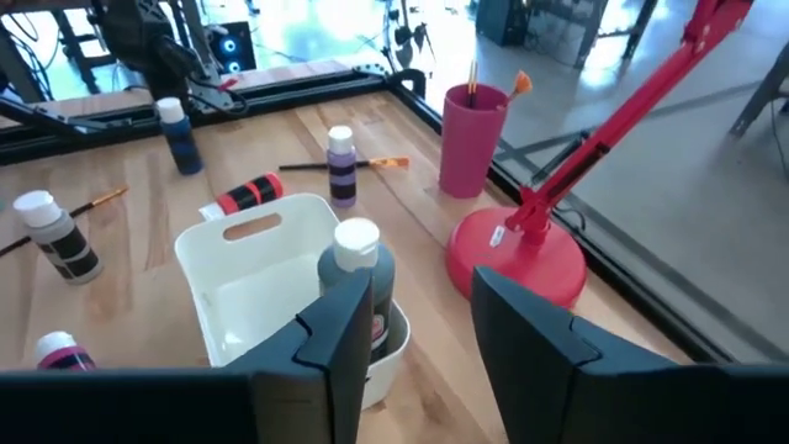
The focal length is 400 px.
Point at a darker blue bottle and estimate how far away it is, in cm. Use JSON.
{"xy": [176, 127], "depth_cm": 49.9}
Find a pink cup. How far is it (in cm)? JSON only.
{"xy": [472, 125], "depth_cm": 45.8}
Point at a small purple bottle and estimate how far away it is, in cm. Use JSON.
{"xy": [340, 154], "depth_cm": 45.6}
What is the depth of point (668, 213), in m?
1.831
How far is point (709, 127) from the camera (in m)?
2.432
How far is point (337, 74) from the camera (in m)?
0.762
